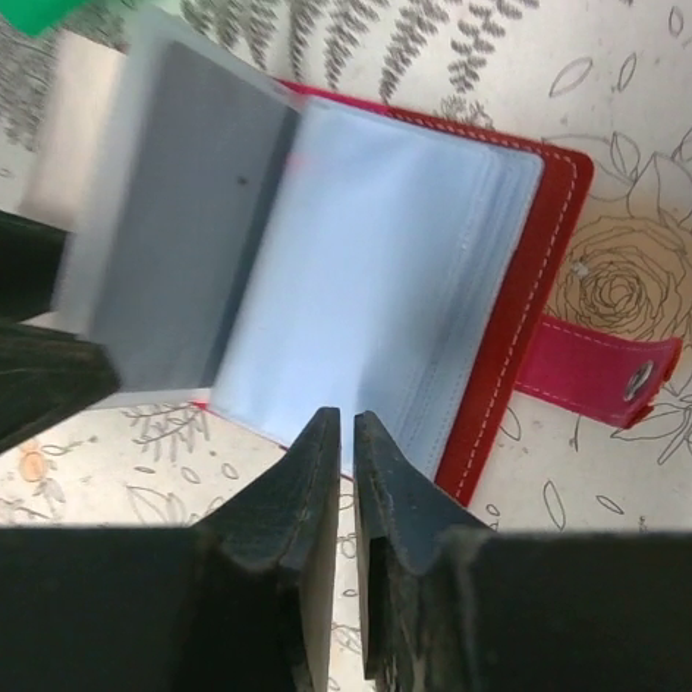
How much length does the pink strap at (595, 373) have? 3.2 centimeters.
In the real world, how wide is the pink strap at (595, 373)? 2.1 centimeters.
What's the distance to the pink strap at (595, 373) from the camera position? 15.6 centimeters.
